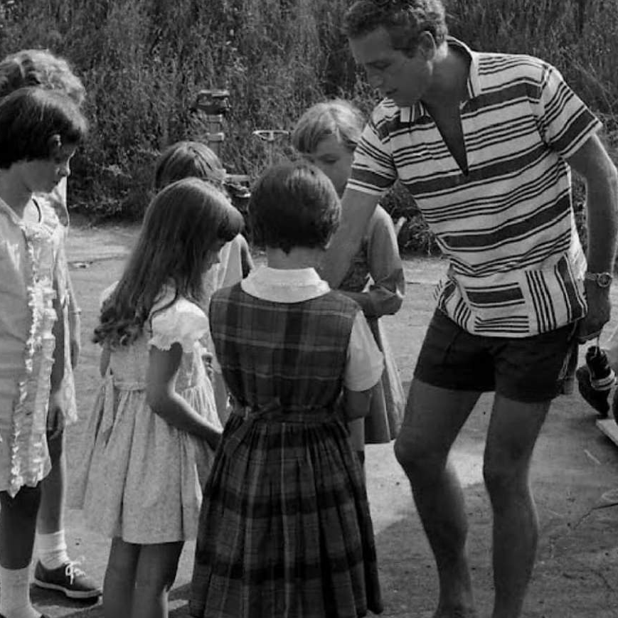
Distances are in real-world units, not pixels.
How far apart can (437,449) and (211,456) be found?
62cm

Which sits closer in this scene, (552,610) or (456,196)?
(456,196)

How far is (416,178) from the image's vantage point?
3.62m

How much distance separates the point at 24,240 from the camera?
370 cm

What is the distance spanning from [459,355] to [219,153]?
673cm

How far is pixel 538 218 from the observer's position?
11.6 feet

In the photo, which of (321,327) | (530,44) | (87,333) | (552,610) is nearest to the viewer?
(321,327)

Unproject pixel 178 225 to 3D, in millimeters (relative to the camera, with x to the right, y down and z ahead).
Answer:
(-334, -213, 3540)

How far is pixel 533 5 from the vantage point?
1224 cm

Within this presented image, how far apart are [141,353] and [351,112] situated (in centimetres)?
124

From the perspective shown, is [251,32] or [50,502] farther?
[251,32]

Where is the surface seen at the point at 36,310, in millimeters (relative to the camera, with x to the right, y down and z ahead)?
(-732, 4, 3724)

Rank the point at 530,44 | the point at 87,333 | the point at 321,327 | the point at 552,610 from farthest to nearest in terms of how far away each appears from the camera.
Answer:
1. the point at 530,44
2. the point at 87,333
3. the point at 552,610
4. the point at 321,327

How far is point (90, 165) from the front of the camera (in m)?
11.2

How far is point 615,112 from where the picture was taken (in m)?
11.0

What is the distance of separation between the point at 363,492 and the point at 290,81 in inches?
336

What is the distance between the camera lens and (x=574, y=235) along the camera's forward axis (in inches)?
144

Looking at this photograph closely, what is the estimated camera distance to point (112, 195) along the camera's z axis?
35.9 feet

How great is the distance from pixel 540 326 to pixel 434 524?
0.69 m

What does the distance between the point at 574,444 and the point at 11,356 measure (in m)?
2.83

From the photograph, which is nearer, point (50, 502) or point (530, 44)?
point (50, 502)

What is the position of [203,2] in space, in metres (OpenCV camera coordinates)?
(-0.97, -2.81, 12.72)

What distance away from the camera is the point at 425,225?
31.6 feet
